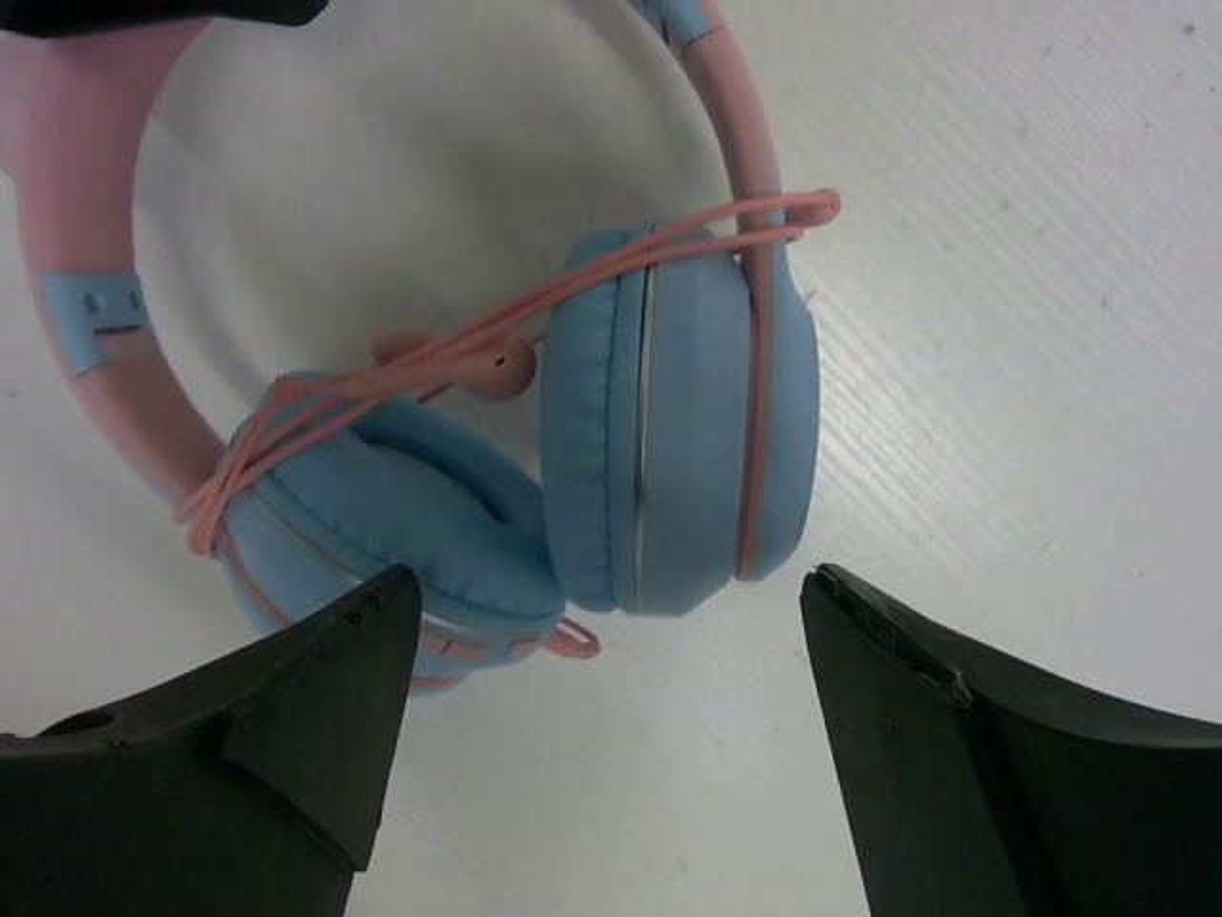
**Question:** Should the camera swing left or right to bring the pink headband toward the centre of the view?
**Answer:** left

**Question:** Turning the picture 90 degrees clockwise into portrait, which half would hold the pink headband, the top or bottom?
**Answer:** top

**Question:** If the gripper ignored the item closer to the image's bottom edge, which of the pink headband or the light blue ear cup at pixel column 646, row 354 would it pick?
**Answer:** the pink headband

